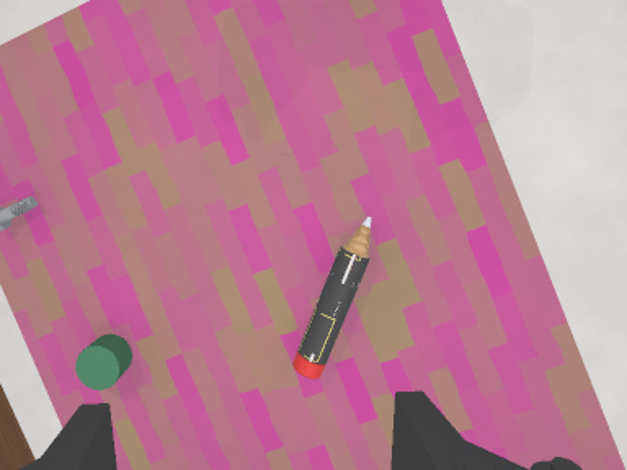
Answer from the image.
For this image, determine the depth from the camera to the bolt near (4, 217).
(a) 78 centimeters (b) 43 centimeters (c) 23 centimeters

(c) 23 centimeters

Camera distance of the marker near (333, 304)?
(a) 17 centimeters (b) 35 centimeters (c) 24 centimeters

(c) 24 centimeters

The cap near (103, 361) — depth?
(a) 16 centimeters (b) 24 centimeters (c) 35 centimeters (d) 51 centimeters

(b) 24 centimeters

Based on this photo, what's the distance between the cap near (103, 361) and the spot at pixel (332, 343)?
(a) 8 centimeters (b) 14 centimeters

(b) 14 centimeters

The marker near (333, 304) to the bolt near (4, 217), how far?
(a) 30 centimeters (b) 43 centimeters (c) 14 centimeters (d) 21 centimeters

(d) 21 centimeters

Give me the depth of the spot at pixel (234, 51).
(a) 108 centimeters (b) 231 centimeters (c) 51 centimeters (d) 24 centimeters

(d) 24 centimeters

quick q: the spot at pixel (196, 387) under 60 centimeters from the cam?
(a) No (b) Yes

(b) Yes

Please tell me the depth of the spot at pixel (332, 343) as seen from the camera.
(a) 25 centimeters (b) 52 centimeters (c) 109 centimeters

(a) 25 centimeters

